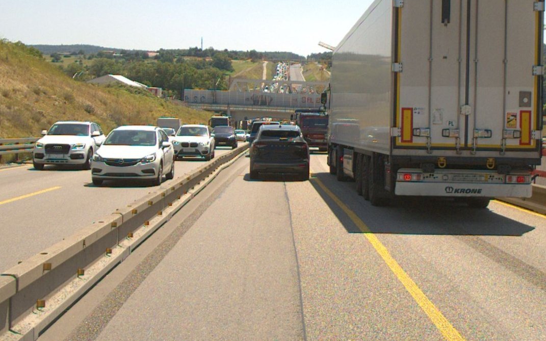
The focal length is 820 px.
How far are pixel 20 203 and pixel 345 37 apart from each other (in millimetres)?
10303

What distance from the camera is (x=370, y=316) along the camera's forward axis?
6791 millimetres

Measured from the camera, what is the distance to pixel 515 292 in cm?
789

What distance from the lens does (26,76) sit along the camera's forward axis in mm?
68783

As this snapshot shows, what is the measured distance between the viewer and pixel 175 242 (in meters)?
10.9

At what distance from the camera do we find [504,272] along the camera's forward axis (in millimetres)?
9016

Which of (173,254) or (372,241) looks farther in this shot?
(372,241)

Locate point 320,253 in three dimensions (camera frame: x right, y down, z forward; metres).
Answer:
(0.59, 0.97, 10.16)

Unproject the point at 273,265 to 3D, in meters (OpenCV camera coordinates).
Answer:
(0.00, 1.00, 9.19)

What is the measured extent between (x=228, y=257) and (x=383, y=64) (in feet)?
21.2

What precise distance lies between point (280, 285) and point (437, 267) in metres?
2.20

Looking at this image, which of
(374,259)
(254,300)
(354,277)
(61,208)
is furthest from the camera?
(61,208)

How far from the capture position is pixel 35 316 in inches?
236

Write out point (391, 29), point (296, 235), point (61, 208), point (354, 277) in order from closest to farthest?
point (354, 277)
point (296, 235)
point (391, 29)
point (61, 208)

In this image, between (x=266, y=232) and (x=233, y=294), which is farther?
(x=266, y=232)

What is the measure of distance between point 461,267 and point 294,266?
1919mm

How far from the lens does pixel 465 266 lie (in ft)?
30.8

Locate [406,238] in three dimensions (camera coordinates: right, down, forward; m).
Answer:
(1.86, 0.91, 11.51)

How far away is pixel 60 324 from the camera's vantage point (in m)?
6.41

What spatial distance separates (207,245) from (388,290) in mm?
3404

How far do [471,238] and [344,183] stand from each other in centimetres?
1168

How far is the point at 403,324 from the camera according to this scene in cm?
659

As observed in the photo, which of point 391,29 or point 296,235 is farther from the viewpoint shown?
point 391,29
